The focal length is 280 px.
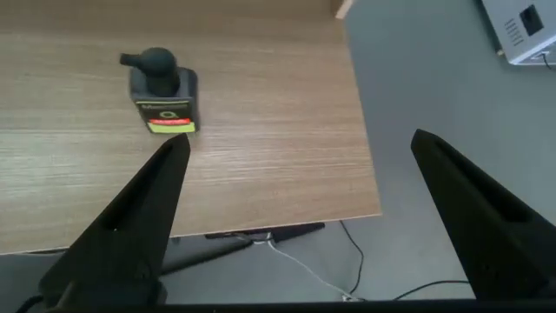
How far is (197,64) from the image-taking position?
399mm

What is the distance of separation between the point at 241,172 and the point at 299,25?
0.869 feet

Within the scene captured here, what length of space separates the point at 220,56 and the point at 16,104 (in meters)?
0.252

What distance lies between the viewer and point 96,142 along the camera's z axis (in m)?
0.340

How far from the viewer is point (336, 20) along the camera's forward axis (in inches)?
18.95

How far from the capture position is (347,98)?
0.448 meters

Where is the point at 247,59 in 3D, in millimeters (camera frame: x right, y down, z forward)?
(-43, -143, 421)

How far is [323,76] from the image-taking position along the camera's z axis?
1.468 feet

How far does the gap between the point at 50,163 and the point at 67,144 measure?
2.7 centimetres

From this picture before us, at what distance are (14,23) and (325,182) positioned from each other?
44.5 cm

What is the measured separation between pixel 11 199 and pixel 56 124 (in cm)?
9.3

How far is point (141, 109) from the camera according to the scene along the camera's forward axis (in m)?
0.299

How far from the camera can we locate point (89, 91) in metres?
0.351

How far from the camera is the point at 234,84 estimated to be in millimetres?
405

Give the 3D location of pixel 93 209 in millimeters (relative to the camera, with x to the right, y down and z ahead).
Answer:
(-209, 62, 321)

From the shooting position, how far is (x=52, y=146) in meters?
0.325

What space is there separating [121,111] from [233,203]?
0.184 meters

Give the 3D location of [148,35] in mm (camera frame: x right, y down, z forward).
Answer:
(-177, -167, 390)
